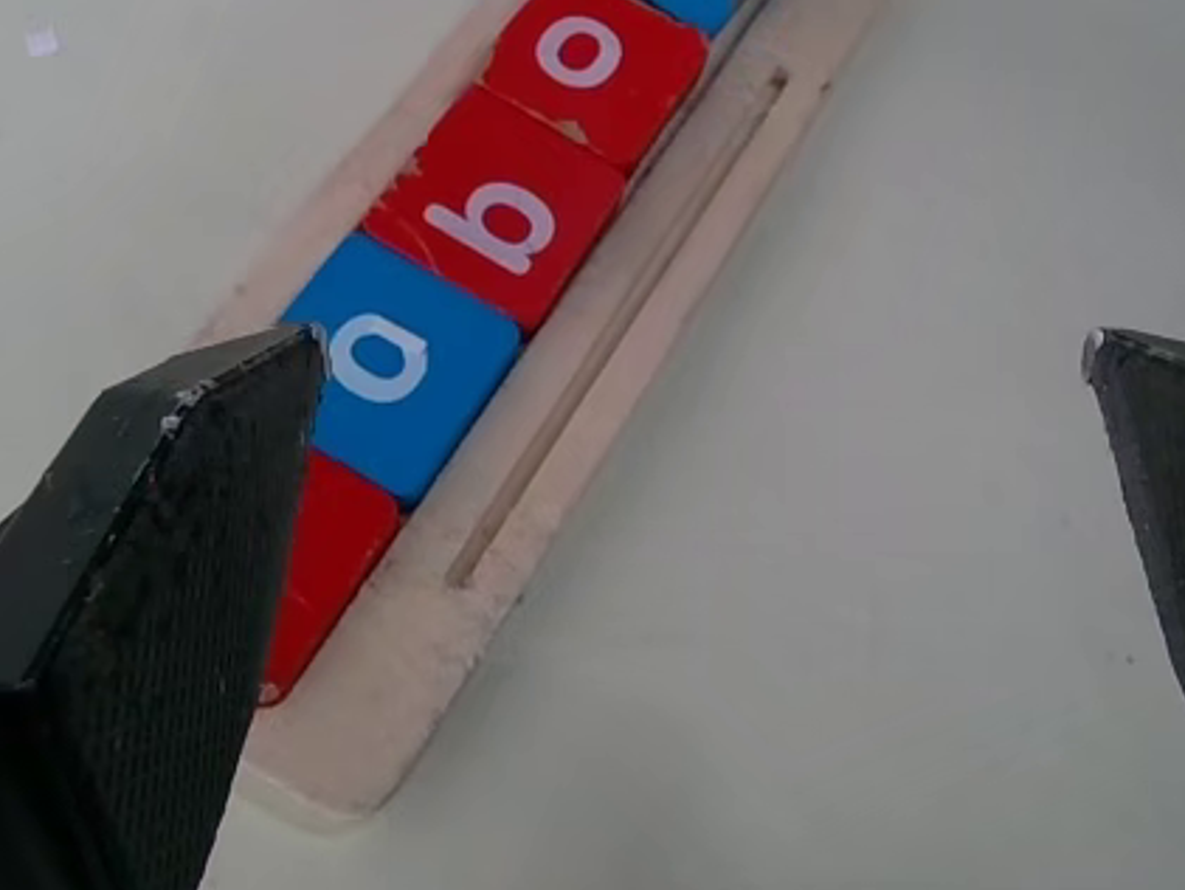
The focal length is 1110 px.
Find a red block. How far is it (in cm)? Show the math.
Position in the image: (586, 57)
Endpoints: (518, 13), (675, 111)
Size in the image = √((675 - 518)² + (111 - 13)²) = 185 px
Real size ≈ 3.2 cm
Distance = focal length × real size / size in the image = 1110 × 3.2 / 185 = 19.2 cm
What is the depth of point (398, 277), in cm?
16.6
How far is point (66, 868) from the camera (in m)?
0.060
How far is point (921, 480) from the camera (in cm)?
16.5
